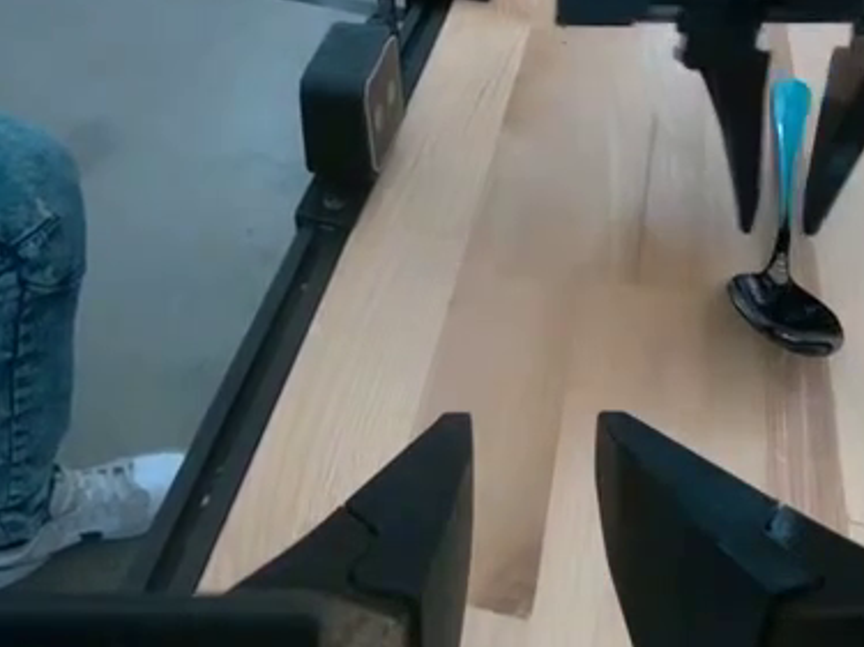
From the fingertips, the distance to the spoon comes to 19 cm.
